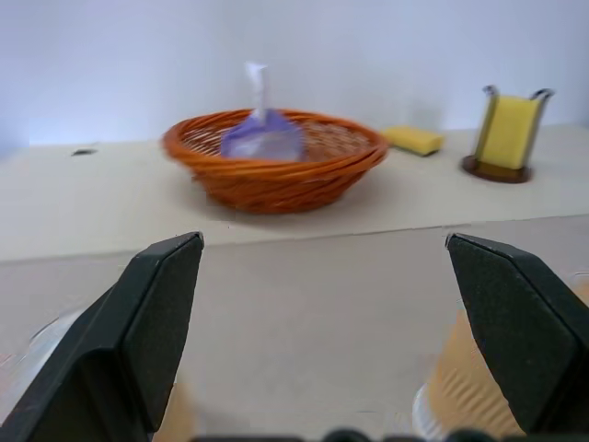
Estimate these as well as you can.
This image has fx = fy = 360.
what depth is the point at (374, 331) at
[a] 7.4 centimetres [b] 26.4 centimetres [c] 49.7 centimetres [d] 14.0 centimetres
b
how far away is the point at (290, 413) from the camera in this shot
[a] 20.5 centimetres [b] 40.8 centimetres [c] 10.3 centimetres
a
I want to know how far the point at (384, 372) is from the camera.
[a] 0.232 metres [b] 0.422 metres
a
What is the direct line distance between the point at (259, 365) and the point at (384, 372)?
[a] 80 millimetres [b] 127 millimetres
a
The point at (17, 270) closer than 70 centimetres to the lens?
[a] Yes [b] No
a
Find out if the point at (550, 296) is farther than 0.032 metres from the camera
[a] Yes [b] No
a
